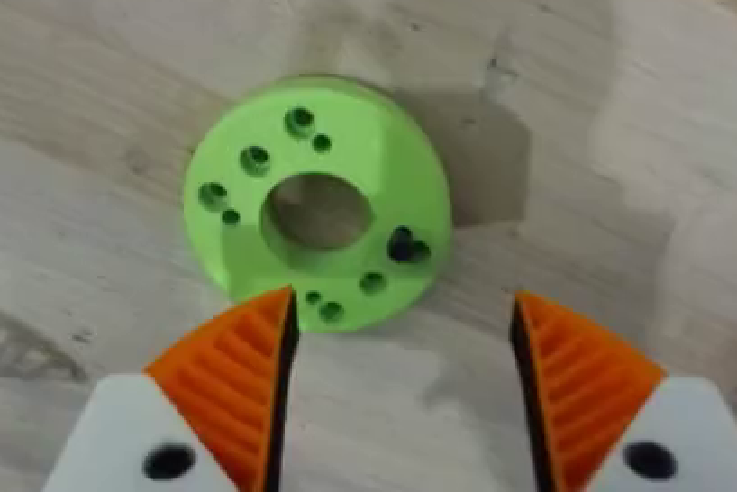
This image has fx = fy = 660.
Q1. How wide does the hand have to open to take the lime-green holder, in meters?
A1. 0.086 metres

